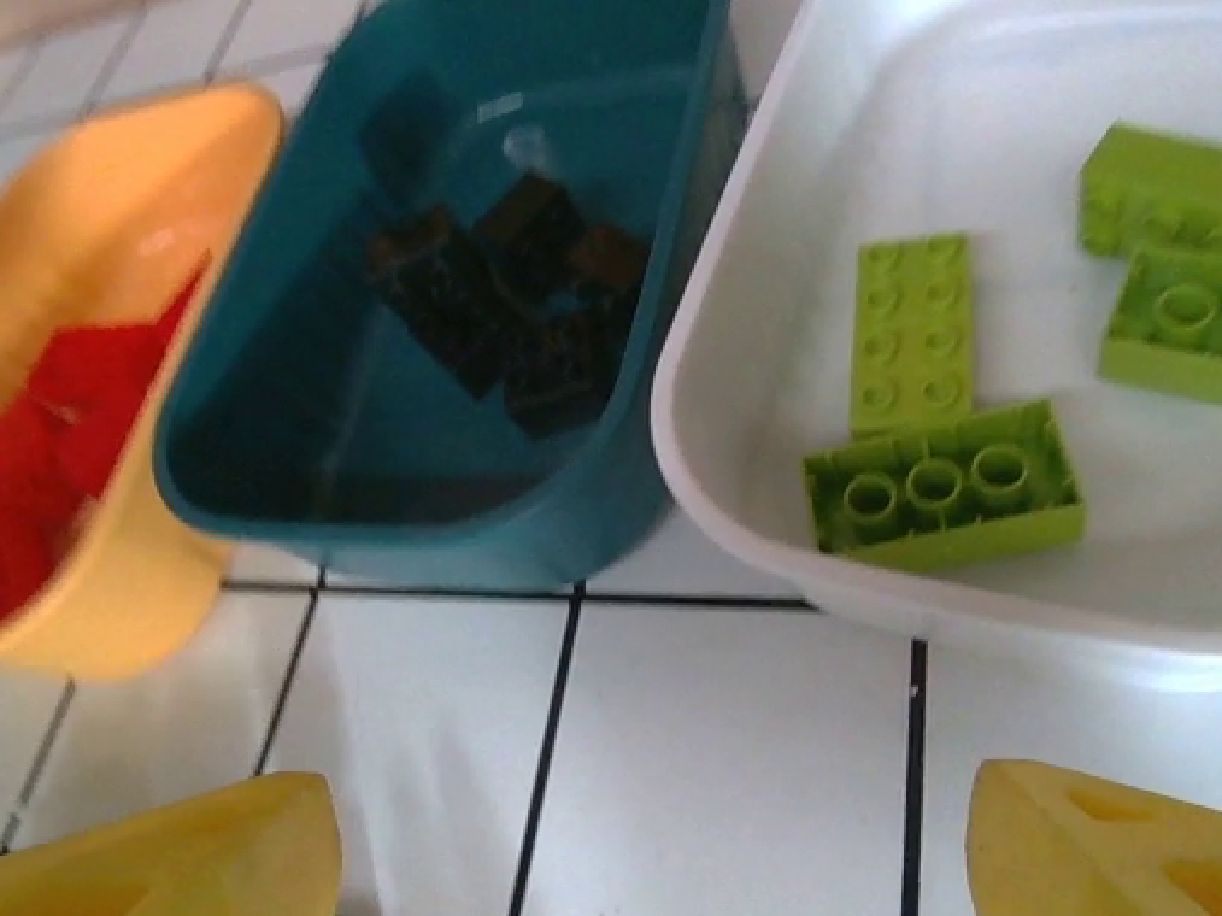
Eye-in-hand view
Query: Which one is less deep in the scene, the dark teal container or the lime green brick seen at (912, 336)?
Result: The lime green brick
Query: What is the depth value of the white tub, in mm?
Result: Approximately 319 millimeters
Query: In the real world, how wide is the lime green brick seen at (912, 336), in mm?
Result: Approximately 31 millimeters
